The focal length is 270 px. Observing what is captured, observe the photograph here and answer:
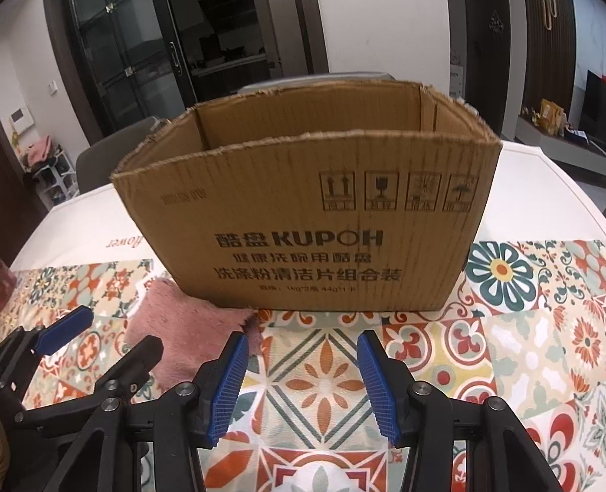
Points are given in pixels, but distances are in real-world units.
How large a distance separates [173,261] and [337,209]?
0.13m

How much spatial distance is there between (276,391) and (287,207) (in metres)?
0.13

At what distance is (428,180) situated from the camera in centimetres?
11.6

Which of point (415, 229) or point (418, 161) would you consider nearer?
point (418, 161)

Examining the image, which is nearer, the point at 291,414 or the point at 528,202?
the point at 291,414

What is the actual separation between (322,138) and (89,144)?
6.453ft

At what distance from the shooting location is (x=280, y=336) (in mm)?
211

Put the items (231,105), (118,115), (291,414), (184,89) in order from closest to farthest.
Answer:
(291,414)
(231,105)
(184,89)
(118,115)

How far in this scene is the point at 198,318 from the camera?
19.8 cm

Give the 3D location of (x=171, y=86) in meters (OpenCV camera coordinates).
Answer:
(-0.735, -0.922, 1.187)

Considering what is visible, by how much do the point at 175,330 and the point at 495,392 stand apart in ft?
0.85

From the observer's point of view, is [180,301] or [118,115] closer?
[180,301]

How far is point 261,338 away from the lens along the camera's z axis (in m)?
0.21

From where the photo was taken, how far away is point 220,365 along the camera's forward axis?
0.292 feet

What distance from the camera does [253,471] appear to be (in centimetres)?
13.4

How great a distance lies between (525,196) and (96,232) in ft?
2.42

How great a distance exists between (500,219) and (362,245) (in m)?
0.24

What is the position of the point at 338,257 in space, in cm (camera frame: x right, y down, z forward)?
(2.2, 0.7, 16.4)

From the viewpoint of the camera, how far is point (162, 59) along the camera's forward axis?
1.05m

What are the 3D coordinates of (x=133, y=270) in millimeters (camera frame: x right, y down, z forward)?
(-223, 28, 301)

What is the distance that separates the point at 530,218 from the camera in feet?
0.86

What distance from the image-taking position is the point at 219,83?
2716mm

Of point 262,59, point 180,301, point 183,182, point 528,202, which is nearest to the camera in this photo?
point 183,182
